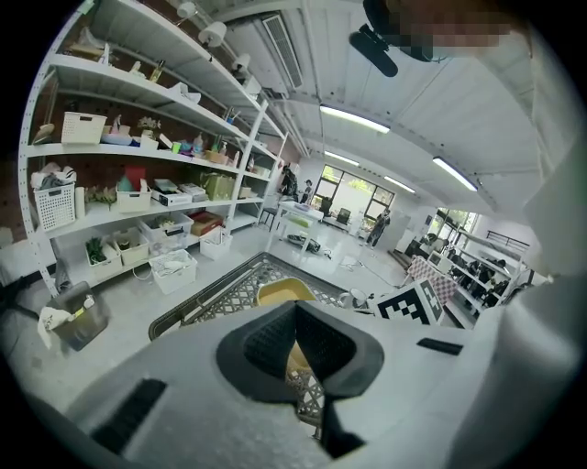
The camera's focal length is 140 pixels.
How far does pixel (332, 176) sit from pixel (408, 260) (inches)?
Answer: 182.2
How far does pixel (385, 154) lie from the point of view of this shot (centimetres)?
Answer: 313.7
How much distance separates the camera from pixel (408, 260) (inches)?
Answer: 181.4
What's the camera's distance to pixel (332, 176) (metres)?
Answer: 5.281
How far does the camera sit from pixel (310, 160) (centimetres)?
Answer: 538.3
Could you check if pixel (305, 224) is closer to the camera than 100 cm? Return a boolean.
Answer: False
